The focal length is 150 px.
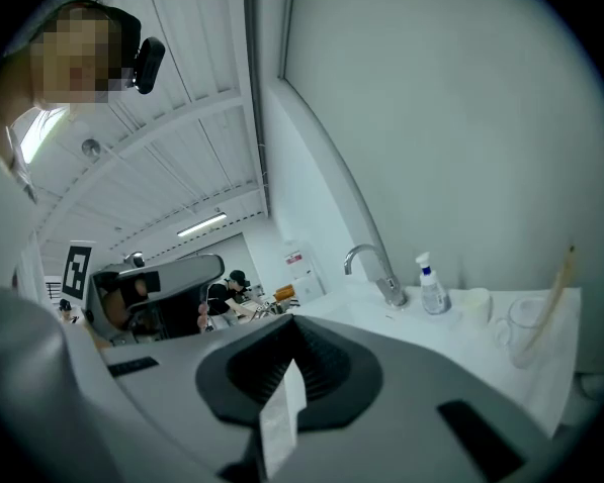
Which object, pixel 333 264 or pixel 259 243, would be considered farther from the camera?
pixel 259 243

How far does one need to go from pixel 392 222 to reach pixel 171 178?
299.5 centimetres

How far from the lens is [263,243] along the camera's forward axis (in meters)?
4.39

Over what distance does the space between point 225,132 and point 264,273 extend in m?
3.52

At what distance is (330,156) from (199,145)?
1.95m

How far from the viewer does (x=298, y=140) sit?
0.94 m

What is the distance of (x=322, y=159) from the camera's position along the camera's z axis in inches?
34.48

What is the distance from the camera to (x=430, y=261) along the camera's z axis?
52.5cm

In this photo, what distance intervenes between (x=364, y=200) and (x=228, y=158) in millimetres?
2371

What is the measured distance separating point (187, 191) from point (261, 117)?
1948 mm

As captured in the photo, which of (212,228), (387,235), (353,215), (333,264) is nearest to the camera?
(387,235)

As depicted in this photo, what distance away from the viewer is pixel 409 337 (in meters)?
0.36

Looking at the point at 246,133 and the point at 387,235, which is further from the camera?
the point at 246,133

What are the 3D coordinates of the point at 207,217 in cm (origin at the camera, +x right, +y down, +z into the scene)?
(-238.9, -60.7, 350.1)

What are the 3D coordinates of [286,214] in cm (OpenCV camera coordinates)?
(-24.6, -43.5, 244.1)

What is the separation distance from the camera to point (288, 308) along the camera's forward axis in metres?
2.20

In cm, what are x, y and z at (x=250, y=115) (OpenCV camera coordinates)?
(-59.4, -147.1, 143.2)

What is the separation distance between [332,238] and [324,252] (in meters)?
0.30

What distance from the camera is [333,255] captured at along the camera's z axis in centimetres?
116.8

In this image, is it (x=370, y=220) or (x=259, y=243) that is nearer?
(x=370, y=220)

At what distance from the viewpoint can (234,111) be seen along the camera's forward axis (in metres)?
1.46

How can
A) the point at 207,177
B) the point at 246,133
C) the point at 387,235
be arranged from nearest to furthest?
1. the point at 387,235
2. the point at 246,133
3. the point at 207,177

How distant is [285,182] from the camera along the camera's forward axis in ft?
5.66
